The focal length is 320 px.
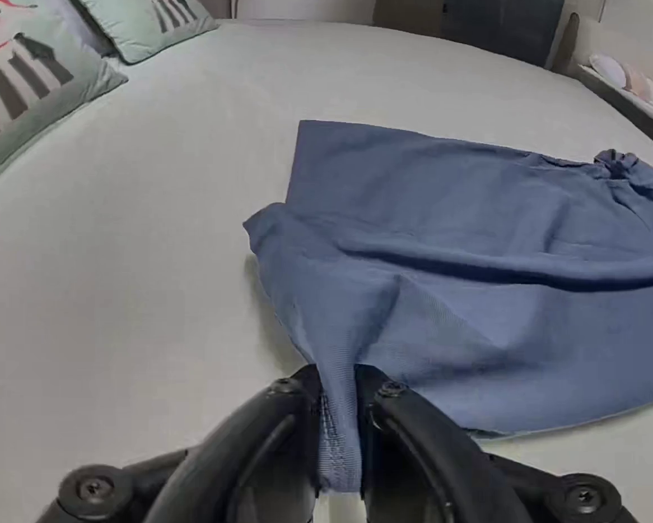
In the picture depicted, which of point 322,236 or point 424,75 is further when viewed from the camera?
point 424,75

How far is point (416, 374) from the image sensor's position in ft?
0.483

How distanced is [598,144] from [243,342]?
0.671m

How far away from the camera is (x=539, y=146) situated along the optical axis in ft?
1.204

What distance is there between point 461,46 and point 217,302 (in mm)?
1171

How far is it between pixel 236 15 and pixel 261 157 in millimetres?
2548

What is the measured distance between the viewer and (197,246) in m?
0.214

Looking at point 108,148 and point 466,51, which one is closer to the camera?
point 108,148

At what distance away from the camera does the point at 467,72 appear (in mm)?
602

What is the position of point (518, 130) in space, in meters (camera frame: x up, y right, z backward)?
(0.195, 0.290, -0.395)

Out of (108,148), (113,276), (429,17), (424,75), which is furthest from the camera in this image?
(429,17)

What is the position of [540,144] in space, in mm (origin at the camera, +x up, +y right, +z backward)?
(167, 312, -373)

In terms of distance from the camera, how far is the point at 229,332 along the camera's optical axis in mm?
175

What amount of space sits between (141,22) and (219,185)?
0.653 meters

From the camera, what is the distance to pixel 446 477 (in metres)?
0.055

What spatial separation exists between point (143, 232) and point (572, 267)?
0.325 m

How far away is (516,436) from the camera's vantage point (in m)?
0.139

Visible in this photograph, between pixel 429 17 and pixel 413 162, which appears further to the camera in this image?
pixel 429 17

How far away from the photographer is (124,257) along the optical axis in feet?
0.663

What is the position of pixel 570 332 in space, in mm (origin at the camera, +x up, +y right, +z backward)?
(-50, 157, -164)

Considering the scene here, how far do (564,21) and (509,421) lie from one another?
3.314 meters

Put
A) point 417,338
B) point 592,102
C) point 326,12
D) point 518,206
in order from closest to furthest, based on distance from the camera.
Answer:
point 417,338, point 518,206, point 592,102, point 326,12

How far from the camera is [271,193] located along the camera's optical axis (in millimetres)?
255
